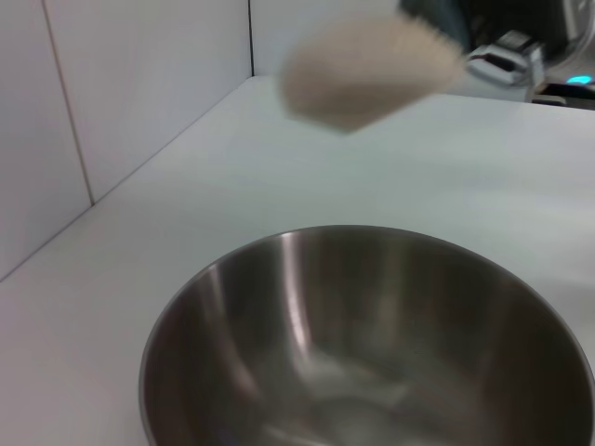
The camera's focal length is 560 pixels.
The spot at pixel <300, 340> is less than 600 mm from camera, true?
A: No
B: Yes
Answer:
B
So how far away from us is the spot at pixel <509, 296> in this picture?
A: 340 mm
B: 661 mm
Answer:
A
Please tell me the depth of the spot at pixel <274, 166> as seen from the camera.
A: 285 mm
B: 425 mm
C: 634 mm
D: 944 mm
Answer:
C
Tell me the distance from the viewpoint to the spot at pixel <550, 175>.
A: 301 mm
B: 1217 mm
C: 605 mm
Answer:
C
Figure out whether the spot at pixel <256, 310> or the spot at pixel <590, 121> is nearer the camera.
A: the spot at pixel <256, 310>
B: the spot at pixel <590, 121>
Answer:
A
What is the depth value of the spot at pixel <163, 245>?
A: 516 mm
B: 2105 mm
C: 1317 mm
D: 824 mm
Answer:
A
